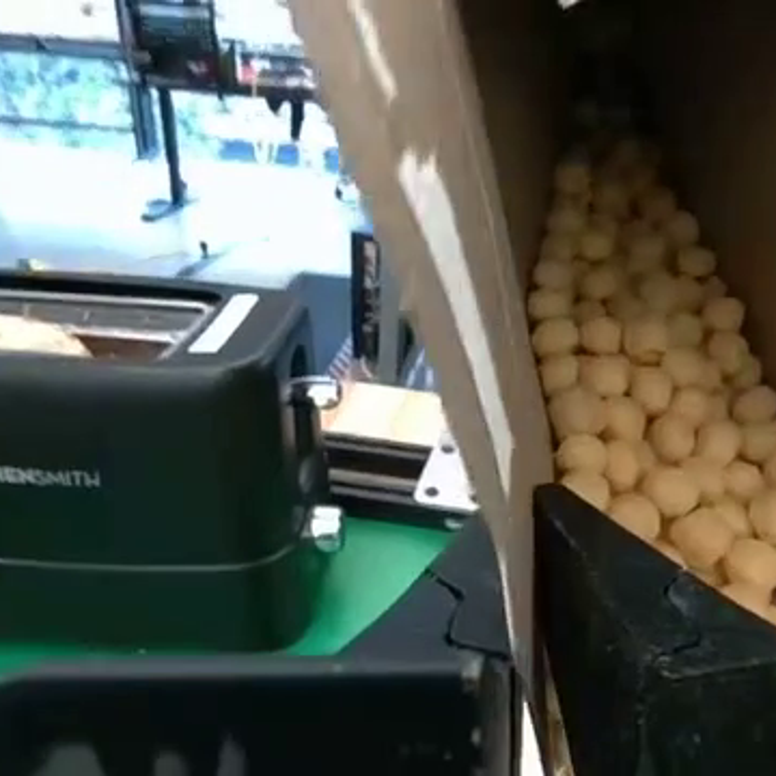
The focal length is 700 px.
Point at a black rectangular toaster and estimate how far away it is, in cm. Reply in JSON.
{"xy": [82, 496], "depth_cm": 31.0}
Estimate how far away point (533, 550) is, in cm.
8.9
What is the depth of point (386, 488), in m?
0.47
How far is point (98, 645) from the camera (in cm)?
35.1
